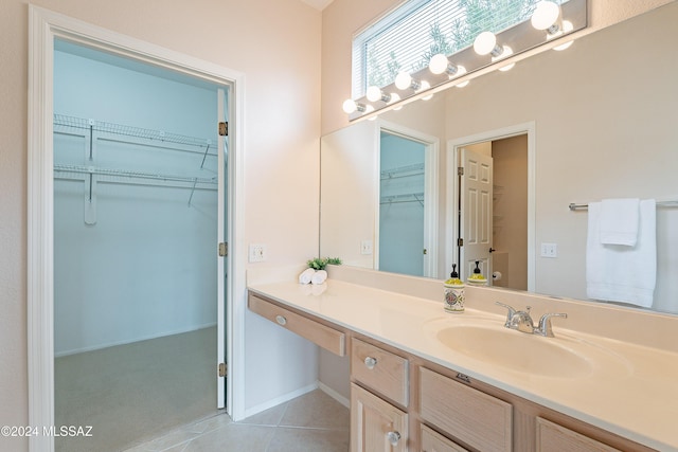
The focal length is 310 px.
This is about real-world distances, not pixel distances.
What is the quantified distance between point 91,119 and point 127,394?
242 cm

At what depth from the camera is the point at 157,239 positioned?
3.27 m

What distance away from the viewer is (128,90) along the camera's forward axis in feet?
10.1

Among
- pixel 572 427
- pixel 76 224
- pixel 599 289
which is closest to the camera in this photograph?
pixel 572 427

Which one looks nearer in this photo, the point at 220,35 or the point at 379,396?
the point at 379,396

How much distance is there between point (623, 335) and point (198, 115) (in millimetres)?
3931

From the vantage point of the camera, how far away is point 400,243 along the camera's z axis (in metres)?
1.82

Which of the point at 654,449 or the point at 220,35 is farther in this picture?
the point at 220,35

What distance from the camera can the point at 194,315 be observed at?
3.54m

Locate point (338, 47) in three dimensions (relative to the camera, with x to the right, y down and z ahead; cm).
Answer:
(0, -125, 216)

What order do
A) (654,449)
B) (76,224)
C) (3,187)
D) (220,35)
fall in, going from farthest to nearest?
(76,224) → (220,35) → (3,187) → (654,449)

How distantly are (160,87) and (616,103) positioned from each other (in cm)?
374

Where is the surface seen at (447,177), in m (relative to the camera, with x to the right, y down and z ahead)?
(0.55, -0.25, 1.57)

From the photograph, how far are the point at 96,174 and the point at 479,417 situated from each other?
3497 mm

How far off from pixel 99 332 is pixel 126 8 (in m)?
2.81

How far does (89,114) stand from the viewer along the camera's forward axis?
9.38ft

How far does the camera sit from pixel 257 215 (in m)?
1.98

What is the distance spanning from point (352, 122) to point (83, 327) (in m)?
3.07

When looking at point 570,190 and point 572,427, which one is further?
point 570,190

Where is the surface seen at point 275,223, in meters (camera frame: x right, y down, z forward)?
(-0.42, -0.01, 2.07)

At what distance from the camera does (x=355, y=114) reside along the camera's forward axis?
80.6 inches

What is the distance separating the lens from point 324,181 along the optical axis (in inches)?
89.3

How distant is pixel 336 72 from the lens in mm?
2180
